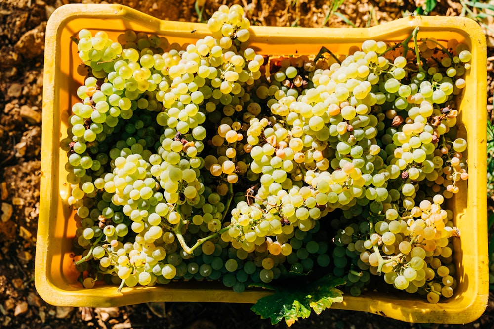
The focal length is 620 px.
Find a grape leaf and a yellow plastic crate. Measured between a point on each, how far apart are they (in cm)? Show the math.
Grape leaf: pixel (298, 299), depth: about 69.3 cm
Yellow plastic crate: pixel (263, 42), depth: about 73.3 cm
Difference across the image: about 29.9 cm
Depth difference = 73.3 - 69.3 = 4.0 cm
Distance = sqrt(difference across the image^2 + depth difference^2) = sqrt(29.9^2 + 4.0^2) = 30.2 cm
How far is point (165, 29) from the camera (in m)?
0.719
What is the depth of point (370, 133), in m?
0.672
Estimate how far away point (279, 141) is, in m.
0.692
